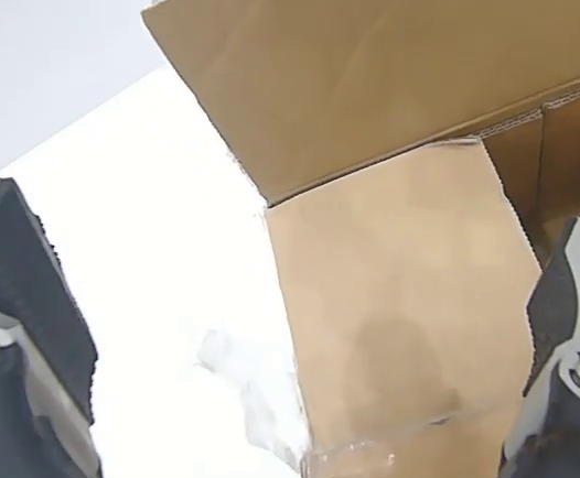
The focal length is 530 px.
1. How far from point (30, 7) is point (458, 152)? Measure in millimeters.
1990 mm
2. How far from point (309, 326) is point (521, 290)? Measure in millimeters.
99 mm
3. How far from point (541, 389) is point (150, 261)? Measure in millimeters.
462 mm
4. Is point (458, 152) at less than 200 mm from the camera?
No
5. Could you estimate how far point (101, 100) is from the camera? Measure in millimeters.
1515 mm
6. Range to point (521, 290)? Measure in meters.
0.229 m
